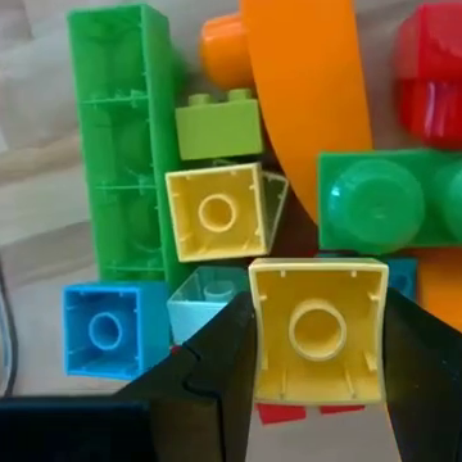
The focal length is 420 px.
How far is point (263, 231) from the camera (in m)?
0.147
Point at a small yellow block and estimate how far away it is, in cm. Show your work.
Location: (318, 330)
Edges: (316, 405), (319, 259)
Size in the image = √((319 − 316)² + (405 − 259)²) = 146 px
Physical size ≈ 3.4 cm
Depth = focal length × physical size / size in the image = 420 × 3.4 / 146 = 9.8 cm
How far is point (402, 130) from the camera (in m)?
0.176
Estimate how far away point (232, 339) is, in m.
0.077
